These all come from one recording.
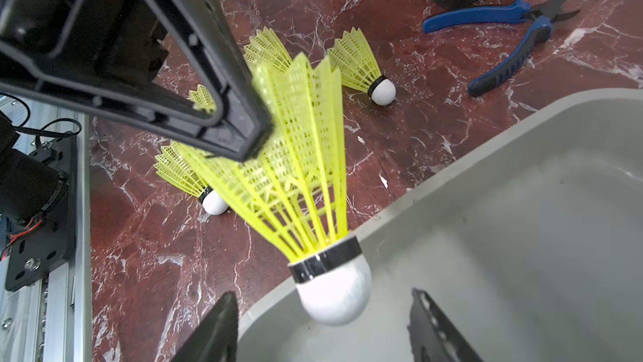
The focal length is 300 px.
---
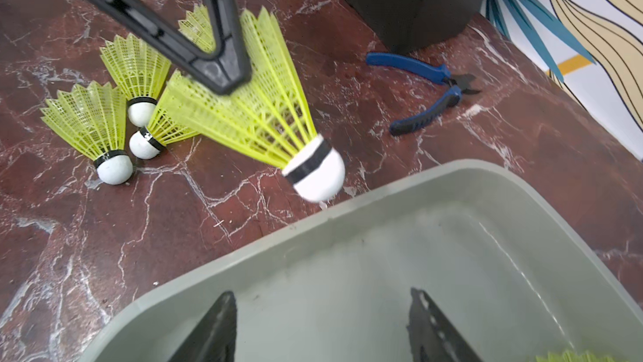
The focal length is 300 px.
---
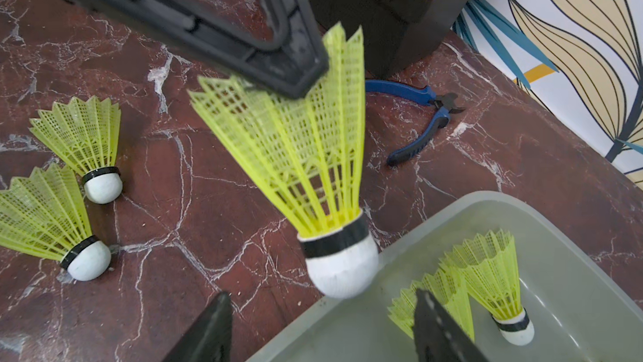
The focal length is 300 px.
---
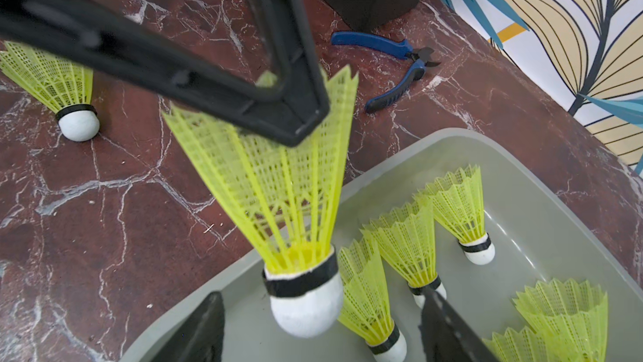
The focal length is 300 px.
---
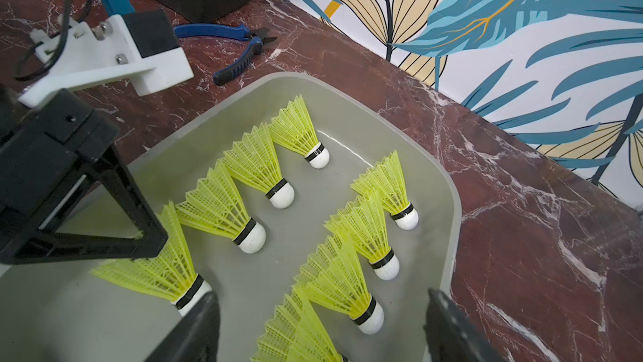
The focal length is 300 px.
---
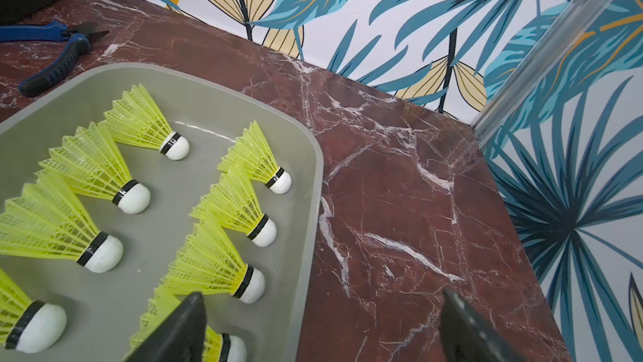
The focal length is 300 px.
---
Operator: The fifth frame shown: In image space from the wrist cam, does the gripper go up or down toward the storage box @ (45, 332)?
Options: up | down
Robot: down
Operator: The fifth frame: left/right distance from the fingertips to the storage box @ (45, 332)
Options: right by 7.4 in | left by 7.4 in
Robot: left by 7.4 in
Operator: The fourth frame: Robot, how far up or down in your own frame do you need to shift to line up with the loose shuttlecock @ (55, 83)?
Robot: up by 0.7 in
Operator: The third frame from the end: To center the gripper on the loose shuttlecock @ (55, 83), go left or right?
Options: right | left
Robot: left
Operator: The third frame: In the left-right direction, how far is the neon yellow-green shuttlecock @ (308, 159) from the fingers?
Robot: left by 0.2 in
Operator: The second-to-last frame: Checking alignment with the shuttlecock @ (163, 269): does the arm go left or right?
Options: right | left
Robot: left
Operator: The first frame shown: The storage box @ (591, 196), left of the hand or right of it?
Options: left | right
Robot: right
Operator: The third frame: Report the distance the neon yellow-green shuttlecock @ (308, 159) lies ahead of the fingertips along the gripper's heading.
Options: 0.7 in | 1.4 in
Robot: 0.7 in
